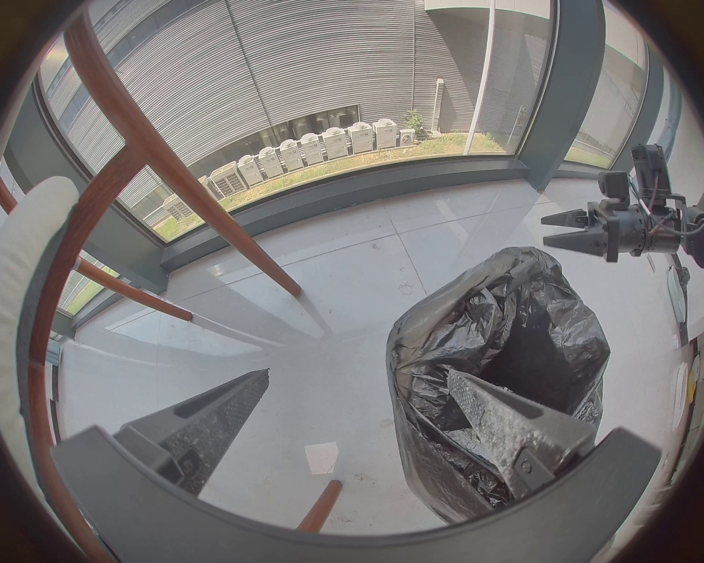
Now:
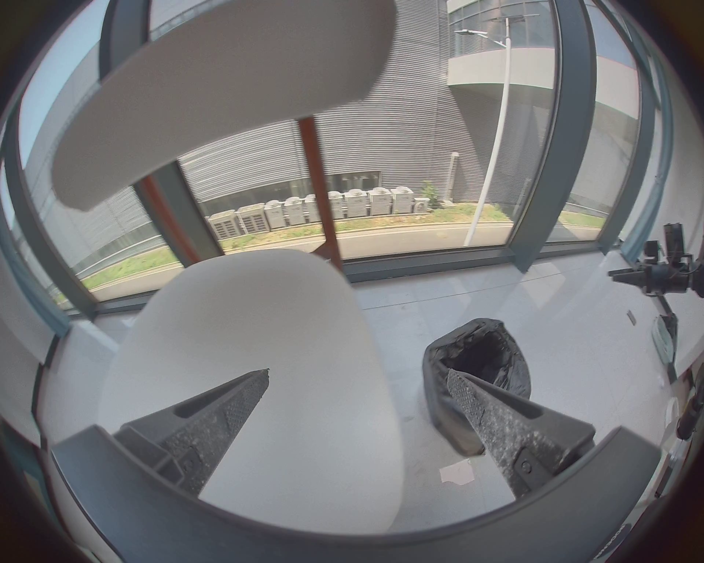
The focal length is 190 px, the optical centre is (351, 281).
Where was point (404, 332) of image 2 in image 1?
[377, 283]
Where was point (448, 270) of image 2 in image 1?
[440, 187]
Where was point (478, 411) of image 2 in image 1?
on the gripper
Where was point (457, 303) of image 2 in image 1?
[456, 232]
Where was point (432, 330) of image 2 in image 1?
[422, 275]
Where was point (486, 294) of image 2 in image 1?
[497, 218]
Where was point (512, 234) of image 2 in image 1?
[522, 142]
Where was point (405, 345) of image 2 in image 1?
[379, 303]
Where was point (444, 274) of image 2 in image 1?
[434, 192]
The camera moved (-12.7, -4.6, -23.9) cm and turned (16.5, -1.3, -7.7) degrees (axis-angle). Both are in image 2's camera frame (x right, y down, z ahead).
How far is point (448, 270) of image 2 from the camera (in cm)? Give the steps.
Match in image 1: (440, 187)
Lens distortion: too large to triangulate
Estimated depth ≈ 83.5 cm
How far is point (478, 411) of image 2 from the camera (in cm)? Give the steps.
Match in image 1: it moves with the camera, so can't triangulate
Estimated depth ≈ 6.9 cm
